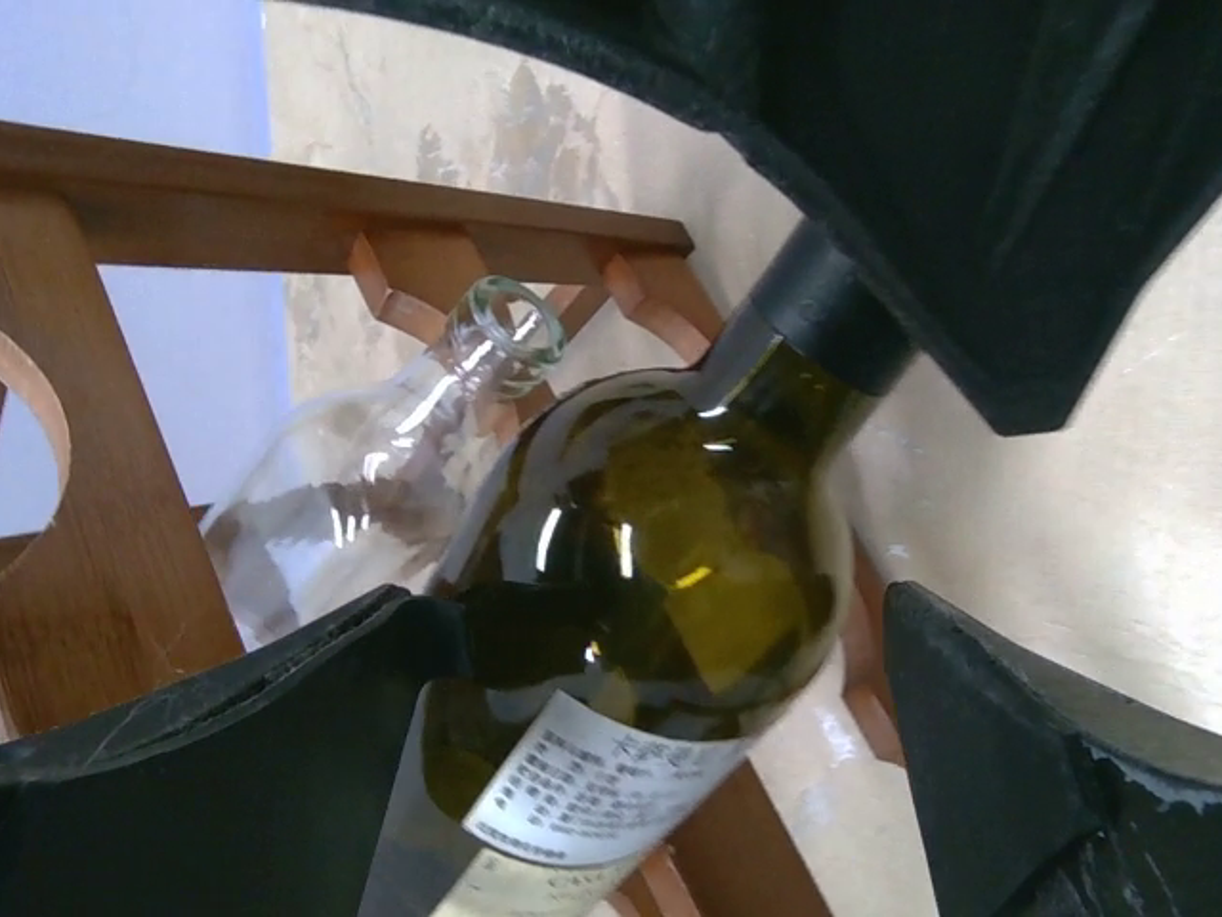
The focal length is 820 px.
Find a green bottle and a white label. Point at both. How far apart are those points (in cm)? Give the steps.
Green bottle: pixel (646, 564), depth: about 12.8 cm
White label: pixel (596, 788), depth: about 13.9 cm
Difference across the image: about 4.0 cm
Depth difference = 13.9 - 12.8 = 1.1 cm
Straight-line distance = sqrt(difference across the image^2 + depth difference^2) = sqrt(4.0^2 + 1.1^2) = 4.1 cm
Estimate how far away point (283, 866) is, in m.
0.097
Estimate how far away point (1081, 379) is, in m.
0.117
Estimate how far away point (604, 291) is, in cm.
32.5
